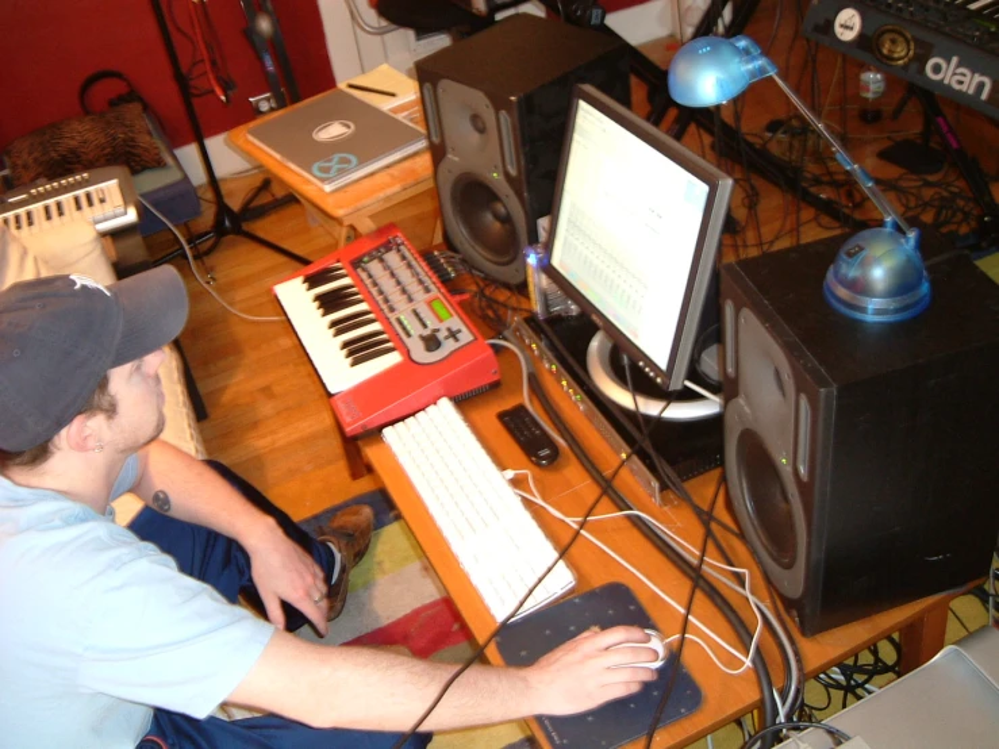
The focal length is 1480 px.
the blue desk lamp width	0.14 meters
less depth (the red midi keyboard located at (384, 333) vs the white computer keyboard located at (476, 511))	the white computer keyboard
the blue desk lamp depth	1.57 meters
